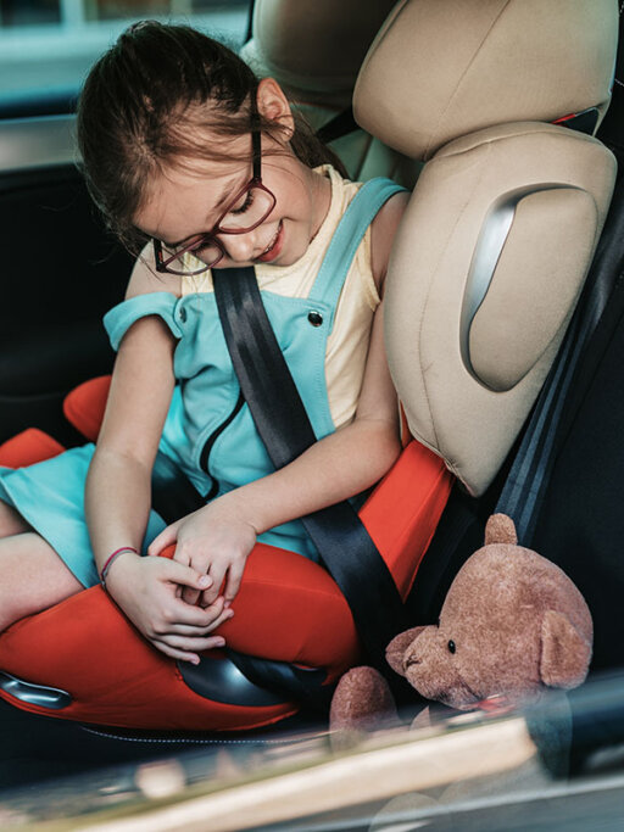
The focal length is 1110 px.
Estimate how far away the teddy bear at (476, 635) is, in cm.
100.9
